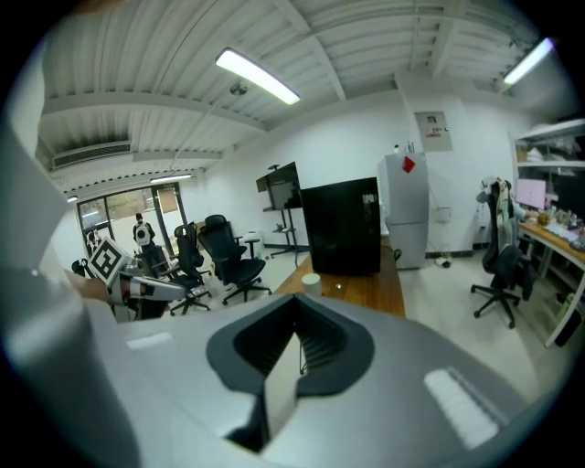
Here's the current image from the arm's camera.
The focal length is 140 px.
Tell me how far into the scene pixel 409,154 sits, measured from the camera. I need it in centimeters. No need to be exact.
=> Somewhere near 118 cm.
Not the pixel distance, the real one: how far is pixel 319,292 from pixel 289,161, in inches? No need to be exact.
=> I'd say 102 in.
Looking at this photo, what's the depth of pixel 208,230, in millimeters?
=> About 1569 mm.
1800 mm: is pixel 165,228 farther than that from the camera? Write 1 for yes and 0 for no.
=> 1
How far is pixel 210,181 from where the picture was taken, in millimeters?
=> Looks like 4156 mm.
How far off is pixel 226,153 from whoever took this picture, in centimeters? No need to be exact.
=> It's roughly 343 cm from the lens.
